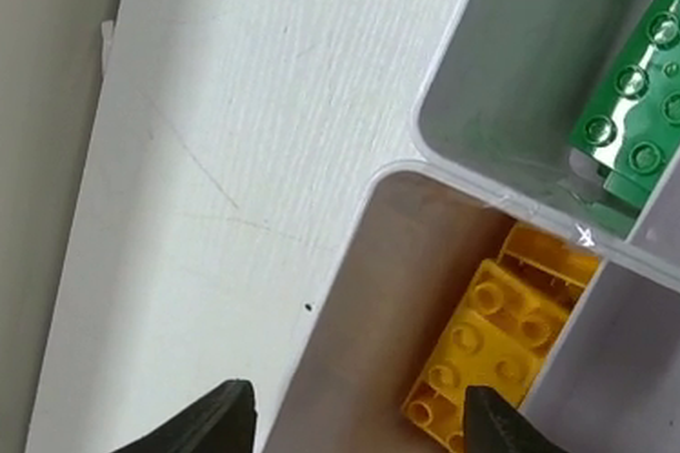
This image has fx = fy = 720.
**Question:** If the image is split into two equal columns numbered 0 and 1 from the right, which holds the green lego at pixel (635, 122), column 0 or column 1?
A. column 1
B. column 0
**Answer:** B

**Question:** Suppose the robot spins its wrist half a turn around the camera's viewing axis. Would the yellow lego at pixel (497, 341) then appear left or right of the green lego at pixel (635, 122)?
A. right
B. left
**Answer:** A

